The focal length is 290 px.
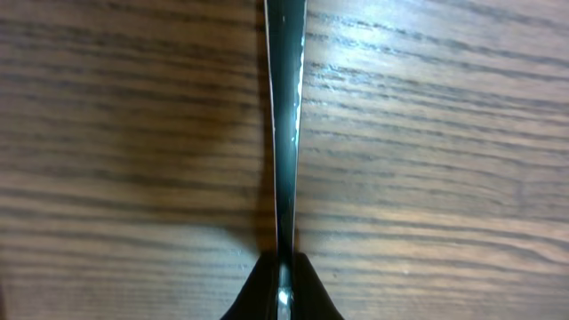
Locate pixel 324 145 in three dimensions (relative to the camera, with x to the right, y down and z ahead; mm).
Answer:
(11, -5, 83)

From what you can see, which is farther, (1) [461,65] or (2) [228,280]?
(2) [228,280]

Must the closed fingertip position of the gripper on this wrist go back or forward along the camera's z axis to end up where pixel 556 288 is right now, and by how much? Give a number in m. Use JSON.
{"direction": "forward", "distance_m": 0.019}

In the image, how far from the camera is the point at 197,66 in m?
0.073

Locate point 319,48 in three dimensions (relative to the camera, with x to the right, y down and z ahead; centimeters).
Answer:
(0.9, -2.9, 7.3)

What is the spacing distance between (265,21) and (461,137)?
65mm

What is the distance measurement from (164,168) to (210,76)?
0.098ft

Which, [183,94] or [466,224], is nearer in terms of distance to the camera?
[183,94]

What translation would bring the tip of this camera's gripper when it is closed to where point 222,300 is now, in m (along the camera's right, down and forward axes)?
(-0.022, 0.017, 0.009)

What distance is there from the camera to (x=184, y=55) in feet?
0.236

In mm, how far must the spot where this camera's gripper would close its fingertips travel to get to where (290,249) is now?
5

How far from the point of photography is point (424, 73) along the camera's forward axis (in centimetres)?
7.8

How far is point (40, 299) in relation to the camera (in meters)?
0.097

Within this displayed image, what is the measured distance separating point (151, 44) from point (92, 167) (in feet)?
0.128

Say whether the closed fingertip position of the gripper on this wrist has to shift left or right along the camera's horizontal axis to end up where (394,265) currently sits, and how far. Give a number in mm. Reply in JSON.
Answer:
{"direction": "right", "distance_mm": 40}

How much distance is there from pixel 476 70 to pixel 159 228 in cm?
10.3

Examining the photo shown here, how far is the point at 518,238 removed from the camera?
0.337ft

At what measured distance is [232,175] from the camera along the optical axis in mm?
85

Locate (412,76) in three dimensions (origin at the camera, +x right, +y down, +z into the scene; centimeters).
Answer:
(3.4, -2.3, 7.8)

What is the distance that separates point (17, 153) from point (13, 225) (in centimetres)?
2.5

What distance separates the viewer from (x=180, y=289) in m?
0.100

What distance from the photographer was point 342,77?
7.7cm

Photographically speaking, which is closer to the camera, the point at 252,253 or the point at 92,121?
the point at 92,121

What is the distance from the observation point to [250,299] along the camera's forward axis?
2.48 inches

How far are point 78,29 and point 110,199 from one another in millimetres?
46
